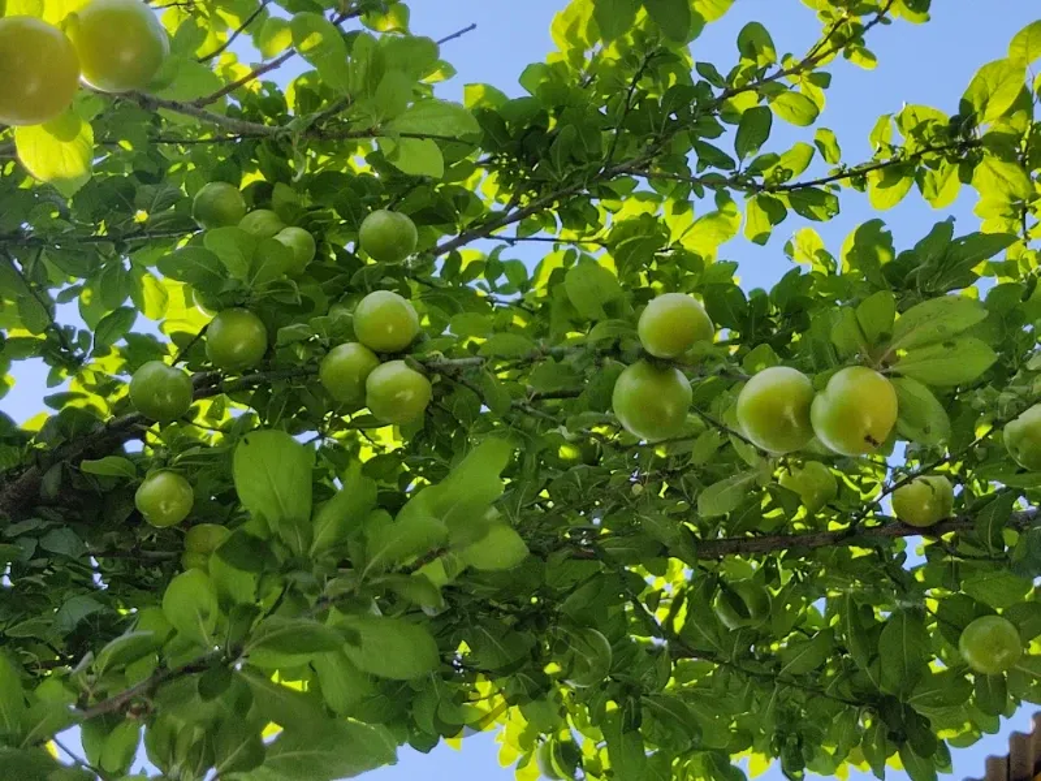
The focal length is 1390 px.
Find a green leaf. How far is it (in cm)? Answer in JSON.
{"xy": [947, 362], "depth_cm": 48.9}
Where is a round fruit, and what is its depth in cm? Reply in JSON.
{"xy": [854, 411], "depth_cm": 47.1}
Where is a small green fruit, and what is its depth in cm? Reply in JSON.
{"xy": [777, 409], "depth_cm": 49.5}
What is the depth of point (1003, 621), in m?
0.64
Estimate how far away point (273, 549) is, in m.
0.48
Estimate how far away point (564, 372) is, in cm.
60.0
